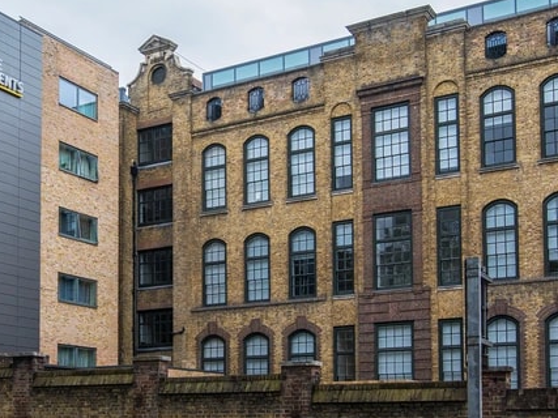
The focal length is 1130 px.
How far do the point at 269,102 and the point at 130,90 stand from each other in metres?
7.59

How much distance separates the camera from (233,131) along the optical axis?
4356cm

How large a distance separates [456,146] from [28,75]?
15064 mm

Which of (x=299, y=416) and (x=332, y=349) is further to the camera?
(x=332, y=349)

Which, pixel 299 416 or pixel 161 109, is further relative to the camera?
pixel 161 109

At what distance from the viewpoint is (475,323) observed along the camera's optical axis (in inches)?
653

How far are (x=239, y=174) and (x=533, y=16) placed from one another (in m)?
12.5

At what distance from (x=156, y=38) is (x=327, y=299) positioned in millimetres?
13985

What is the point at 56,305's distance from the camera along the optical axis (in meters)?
39.9

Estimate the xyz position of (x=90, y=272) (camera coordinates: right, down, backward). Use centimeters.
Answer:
(-702, 237, -4204)

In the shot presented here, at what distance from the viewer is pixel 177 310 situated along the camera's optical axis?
44.0 metres

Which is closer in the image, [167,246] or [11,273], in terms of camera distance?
[11,273]

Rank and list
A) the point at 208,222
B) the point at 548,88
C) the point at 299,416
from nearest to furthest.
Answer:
1. the point at 299,416
2. the point at 548,88
3. the point at 208,222

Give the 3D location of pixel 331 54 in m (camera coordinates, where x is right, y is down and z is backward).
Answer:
(1.88, -5.61, -41.11)

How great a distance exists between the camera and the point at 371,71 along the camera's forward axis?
1568 inches

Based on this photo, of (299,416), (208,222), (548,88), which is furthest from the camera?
(208,222)

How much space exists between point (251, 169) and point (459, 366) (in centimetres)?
1101

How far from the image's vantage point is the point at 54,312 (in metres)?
39.7

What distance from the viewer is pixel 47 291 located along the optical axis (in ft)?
129

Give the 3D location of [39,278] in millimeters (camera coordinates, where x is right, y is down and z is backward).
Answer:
(-8316, 2448, -39077)

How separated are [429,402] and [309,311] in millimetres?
21511

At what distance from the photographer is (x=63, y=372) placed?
23738 mm

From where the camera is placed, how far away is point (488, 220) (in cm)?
3755
